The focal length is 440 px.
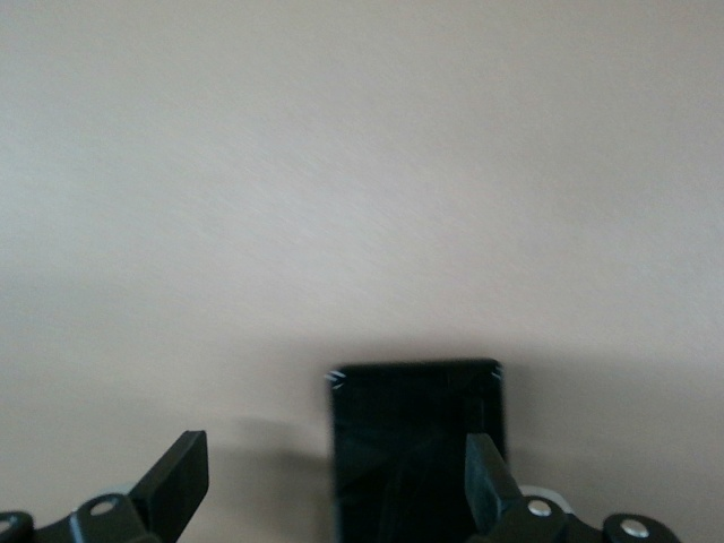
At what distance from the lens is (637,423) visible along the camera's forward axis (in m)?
0.183

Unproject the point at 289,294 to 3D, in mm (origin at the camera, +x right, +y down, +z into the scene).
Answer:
(-34, 8, 195)

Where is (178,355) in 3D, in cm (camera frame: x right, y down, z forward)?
(-8.5, 3.6, 19.8)

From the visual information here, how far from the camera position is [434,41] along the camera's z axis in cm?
19.3

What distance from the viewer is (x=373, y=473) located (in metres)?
0.170

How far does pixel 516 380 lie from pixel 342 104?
143mm

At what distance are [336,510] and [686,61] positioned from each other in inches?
9.32

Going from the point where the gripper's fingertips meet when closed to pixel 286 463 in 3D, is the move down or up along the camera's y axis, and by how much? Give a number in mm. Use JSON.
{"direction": "down", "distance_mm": 20}

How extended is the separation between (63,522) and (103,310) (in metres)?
0.114

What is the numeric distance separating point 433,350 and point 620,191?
10.4cm

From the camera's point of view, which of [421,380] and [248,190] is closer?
[421,380]

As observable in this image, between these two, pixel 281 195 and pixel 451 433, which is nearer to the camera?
pixel 451 433

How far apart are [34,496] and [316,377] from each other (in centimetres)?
14.2

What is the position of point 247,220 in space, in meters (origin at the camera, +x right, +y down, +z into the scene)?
(-0.053, -0.025, 0.197)

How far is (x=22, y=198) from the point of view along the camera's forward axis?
204 millimetres

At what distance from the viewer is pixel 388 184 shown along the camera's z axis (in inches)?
7.59

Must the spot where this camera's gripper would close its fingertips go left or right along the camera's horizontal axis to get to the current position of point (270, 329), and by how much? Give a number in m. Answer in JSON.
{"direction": "left", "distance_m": 0.032}

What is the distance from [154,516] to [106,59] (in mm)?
199

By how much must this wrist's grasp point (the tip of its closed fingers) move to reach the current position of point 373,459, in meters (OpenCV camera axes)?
(0.014, 0.009, 0.006)

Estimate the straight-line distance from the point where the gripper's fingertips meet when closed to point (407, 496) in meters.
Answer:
0.035

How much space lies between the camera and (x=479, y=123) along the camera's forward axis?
191mm

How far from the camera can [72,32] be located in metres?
0.205

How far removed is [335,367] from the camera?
7.58 inches

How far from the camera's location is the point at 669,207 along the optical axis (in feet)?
0.604

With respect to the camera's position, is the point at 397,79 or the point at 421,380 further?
the point at 397,79
